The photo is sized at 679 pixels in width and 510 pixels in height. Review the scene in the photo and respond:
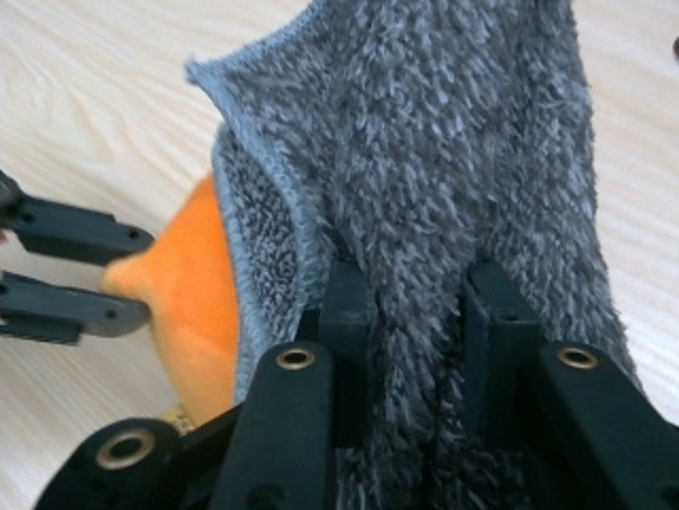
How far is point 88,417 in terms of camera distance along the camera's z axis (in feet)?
0.671

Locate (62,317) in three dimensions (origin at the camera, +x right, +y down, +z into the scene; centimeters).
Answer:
(-9.0, 2.0, 15.5)

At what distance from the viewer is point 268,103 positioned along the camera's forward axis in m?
0.098

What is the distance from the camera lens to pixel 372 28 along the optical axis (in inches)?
3.63

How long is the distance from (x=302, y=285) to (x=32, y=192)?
0.243 m

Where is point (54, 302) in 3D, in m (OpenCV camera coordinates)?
(-0.093, 0.016, 0.156)

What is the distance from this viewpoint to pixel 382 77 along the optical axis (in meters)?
0.091

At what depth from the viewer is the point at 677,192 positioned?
23.1 cm

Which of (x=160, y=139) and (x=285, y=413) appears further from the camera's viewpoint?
(x=160, y=139)

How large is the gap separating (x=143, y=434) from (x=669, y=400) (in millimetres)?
208

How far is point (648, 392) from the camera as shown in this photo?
0.186 metres

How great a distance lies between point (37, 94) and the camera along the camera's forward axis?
0.307 metres

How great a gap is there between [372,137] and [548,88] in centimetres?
3.9

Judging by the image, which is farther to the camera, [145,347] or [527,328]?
[145,347]

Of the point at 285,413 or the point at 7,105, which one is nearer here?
the point at 285,413

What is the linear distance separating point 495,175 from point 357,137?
2.9cm

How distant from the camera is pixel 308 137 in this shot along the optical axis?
0.097 metres

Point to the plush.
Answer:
(192, 296)
